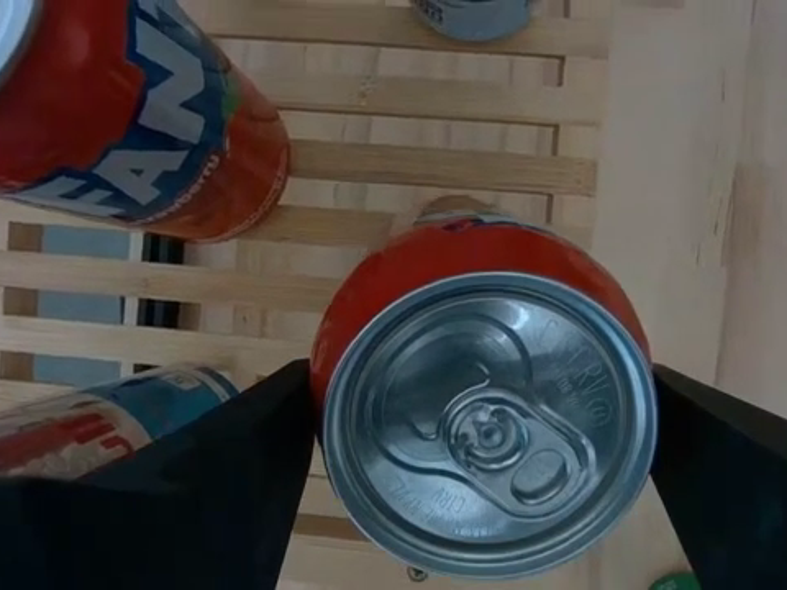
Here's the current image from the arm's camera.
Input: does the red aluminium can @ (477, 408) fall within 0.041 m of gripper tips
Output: Yes.
